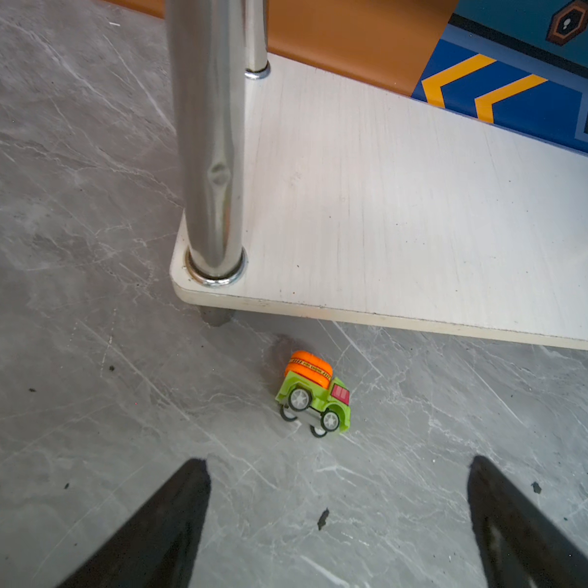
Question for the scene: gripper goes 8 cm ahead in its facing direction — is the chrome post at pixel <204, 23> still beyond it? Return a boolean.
False
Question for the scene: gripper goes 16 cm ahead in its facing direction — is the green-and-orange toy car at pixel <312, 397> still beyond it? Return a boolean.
False
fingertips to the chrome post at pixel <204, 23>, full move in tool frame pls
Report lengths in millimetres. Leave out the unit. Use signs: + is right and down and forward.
[-29, -104, 31]
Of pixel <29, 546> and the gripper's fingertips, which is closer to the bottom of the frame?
Pixel <29, 546>
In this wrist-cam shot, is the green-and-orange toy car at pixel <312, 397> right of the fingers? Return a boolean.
False
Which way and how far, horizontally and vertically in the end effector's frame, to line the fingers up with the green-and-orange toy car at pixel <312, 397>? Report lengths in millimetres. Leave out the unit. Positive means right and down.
[-14, 57]
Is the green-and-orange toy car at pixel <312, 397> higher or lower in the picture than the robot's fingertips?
Higher
